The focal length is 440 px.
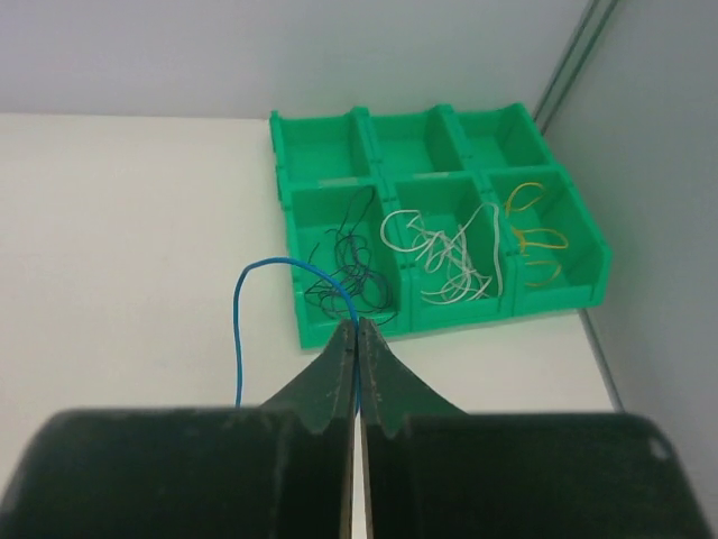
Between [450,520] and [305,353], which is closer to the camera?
[450,520]

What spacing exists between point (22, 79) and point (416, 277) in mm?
603

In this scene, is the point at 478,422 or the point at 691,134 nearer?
the point at 478,422

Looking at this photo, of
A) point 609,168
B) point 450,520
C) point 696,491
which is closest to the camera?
point 450,520

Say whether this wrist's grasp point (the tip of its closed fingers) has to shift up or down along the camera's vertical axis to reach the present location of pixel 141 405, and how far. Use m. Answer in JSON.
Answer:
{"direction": "down", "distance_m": 0.113}

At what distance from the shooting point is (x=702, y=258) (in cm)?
43.1

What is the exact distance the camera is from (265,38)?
573 mm

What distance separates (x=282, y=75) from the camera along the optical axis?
24.35 inches

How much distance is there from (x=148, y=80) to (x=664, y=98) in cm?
65.0

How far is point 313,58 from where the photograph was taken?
0.601m

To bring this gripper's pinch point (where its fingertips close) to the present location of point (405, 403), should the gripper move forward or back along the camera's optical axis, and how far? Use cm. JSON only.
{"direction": "back", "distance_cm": 7.0}

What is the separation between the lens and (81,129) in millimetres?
626

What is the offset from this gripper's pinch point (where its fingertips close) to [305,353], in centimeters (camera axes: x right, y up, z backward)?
(-5.9, -6.8, -33.2)

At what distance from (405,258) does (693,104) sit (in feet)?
1.086

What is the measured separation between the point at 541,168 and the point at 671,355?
10.28 inches

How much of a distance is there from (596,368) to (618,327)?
0.237 ft

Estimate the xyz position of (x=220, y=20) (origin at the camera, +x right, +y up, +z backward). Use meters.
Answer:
(-0.178, 0.323, -0.551)

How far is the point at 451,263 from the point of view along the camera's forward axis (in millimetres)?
550

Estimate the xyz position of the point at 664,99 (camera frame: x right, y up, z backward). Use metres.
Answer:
(0.334, 0.193, -0.476)

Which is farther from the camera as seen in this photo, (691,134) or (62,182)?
(62,182)

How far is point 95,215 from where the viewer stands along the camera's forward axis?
21.68 inches

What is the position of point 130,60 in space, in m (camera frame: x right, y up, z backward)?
(-0.309, 0.290, -0.583)

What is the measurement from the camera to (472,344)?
1.664 ft

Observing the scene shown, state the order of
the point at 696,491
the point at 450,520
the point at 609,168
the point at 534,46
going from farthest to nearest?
the point at 534,46 > the point at 609,168 > the point at 696,491 > the point at 450,520

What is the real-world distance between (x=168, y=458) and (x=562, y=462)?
0.093 ft

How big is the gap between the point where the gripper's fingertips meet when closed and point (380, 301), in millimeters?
365

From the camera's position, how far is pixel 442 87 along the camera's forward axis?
2.139 feet
